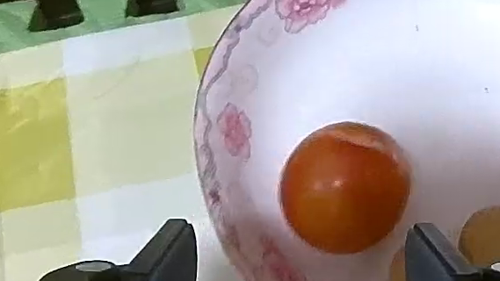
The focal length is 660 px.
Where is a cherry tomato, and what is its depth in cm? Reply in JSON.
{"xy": [343, 191], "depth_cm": 20.3}
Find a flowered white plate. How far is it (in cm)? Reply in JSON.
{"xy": [465, 45], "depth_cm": 27.3}
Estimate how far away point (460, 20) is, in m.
0.277
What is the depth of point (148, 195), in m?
0.244
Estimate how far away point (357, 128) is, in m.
0.222
